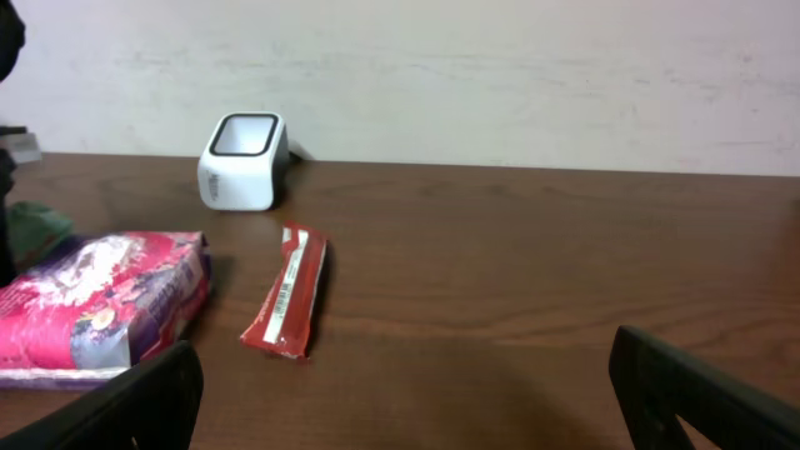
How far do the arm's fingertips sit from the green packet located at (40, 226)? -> I'd put it at 38.2 cm.
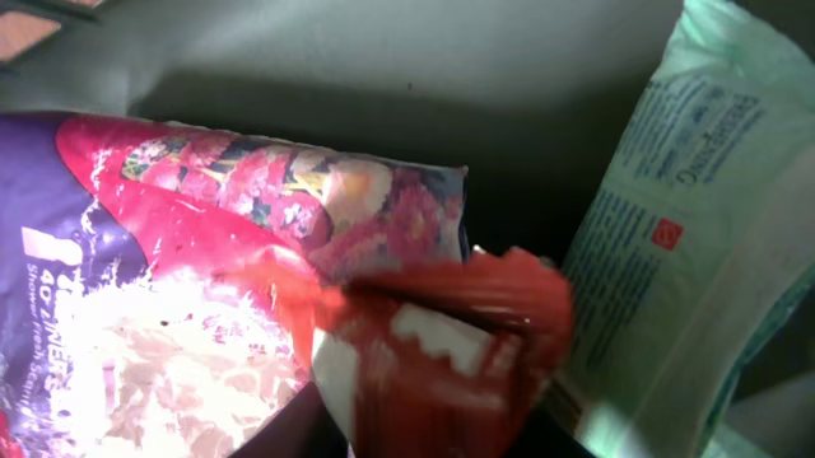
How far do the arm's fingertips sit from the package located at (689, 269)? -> I'd put it at 6.3 cm.
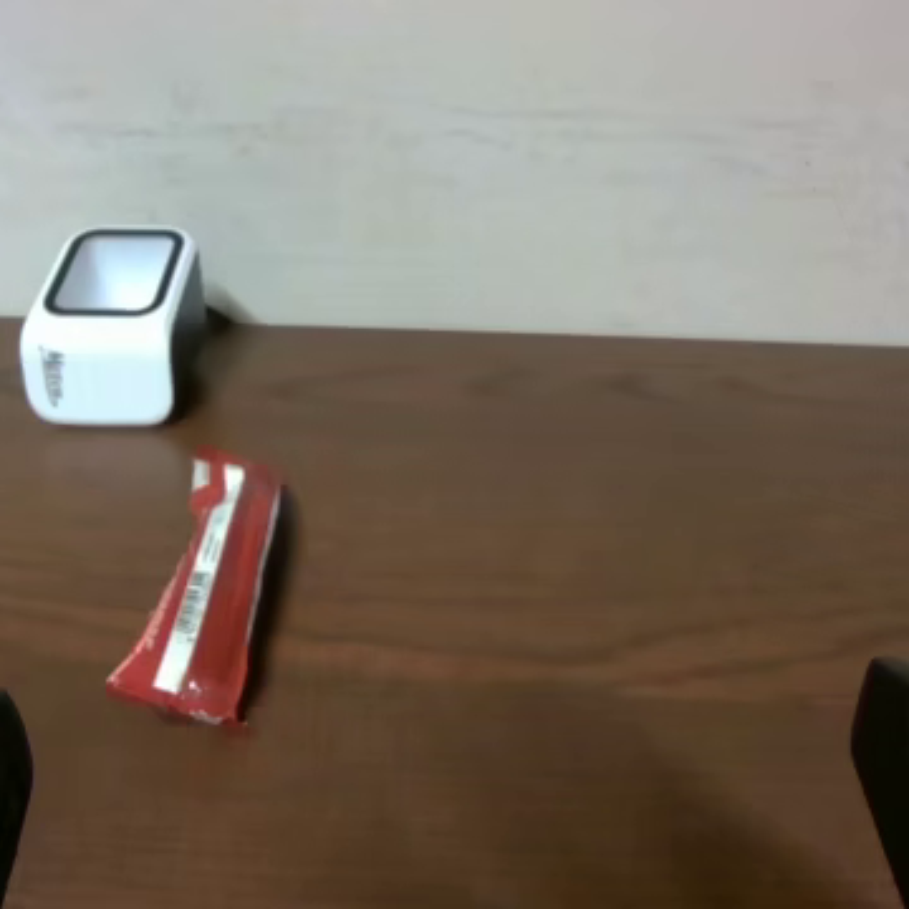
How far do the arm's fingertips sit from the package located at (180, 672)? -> I'd put it at 21.6 cm.
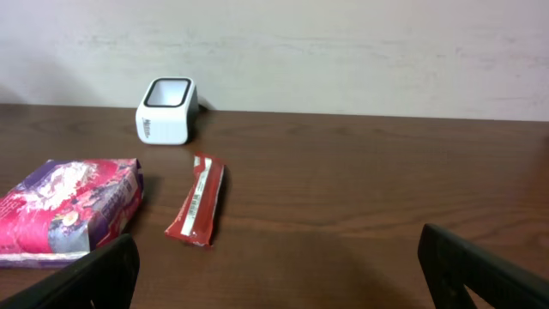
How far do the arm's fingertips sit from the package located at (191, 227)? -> I'd put it at 21.6 cm.
